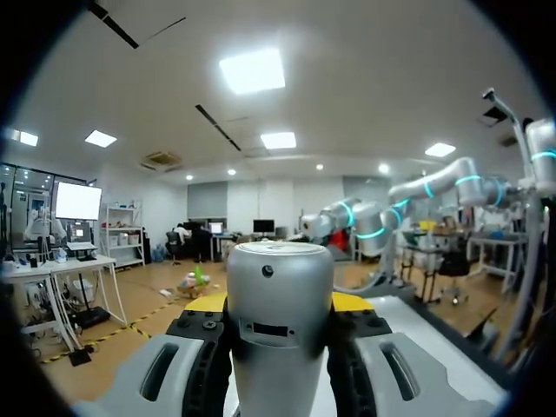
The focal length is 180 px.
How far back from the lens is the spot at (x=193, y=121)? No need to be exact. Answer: Approximately 2.3 metres.
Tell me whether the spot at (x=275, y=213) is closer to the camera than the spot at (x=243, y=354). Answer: No.
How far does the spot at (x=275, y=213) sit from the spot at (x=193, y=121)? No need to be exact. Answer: Approximately 3.2 metres.
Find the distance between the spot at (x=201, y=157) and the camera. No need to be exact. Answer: Approximately 3.7 metres.
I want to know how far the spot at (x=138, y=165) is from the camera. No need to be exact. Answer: Approximately 3.5 metres.
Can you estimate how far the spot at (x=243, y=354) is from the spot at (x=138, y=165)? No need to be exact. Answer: Approximately 5.2 metres.
